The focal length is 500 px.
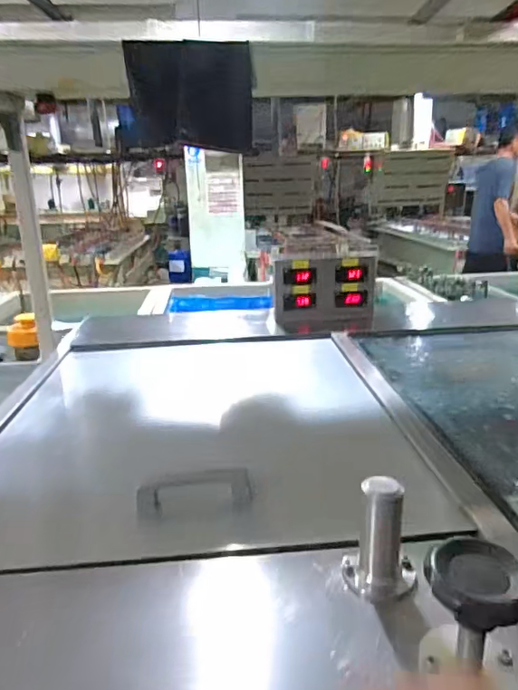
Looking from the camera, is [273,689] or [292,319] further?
[292,319]

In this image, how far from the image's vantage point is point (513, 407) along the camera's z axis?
2.902 feet

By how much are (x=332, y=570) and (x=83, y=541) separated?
0.347 metres

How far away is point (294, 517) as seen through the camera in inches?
25.11

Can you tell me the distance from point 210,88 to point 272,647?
3.676ft

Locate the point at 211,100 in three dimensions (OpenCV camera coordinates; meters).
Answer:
(-0.111, -0.574, 1.176)

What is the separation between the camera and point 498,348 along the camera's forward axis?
1.235m

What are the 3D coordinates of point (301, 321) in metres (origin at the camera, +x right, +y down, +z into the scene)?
(0.126, -0.069, 1.498)

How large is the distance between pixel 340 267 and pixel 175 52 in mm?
693

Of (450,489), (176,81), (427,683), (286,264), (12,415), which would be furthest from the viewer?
(286,264)

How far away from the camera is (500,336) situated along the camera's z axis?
130.9 centimetres

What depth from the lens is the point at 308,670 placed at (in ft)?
1.651

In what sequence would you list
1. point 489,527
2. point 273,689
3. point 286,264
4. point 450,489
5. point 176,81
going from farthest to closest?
point 286,264, point 176,81, point 450,489, point 489,527, point 273,689

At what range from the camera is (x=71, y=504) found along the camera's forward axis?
0.700m

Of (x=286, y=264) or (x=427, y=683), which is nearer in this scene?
(x=427, y=683)

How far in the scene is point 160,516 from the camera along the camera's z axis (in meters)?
0.623

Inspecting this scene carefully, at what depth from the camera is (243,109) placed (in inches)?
46.63

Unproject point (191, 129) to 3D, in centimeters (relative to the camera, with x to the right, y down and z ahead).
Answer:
(-16.2, -51.8, 120.9)

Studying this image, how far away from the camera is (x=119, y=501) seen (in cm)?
73.4

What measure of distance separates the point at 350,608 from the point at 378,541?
0.080 m

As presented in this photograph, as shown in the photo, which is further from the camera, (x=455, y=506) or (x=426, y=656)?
(x=455, y=506)

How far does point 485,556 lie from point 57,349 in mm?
1208

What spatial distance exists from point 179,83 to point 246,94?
0.158m
